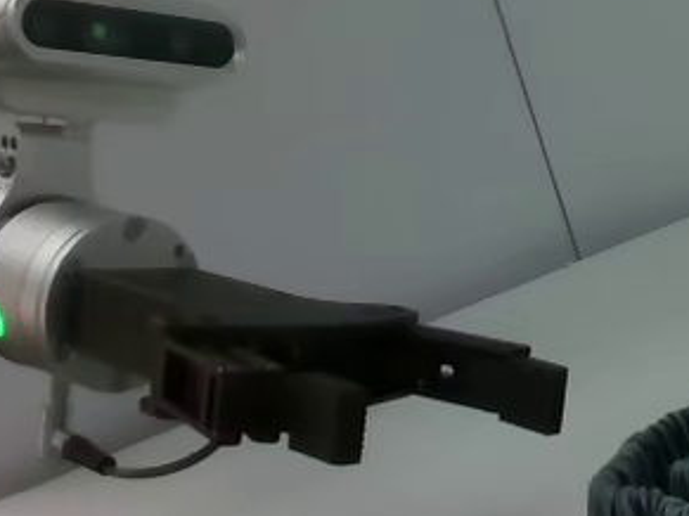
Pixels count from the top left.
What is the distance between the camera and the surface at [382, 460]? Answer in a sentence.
It's 0.698 m away.
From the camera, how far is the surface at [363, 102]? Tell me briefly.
Somewhere near 0.832 m.
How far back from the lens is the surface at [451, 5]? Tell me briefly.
0.825 m or so.
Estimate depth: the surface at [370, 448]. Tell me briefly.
Maybe 0.717 m.
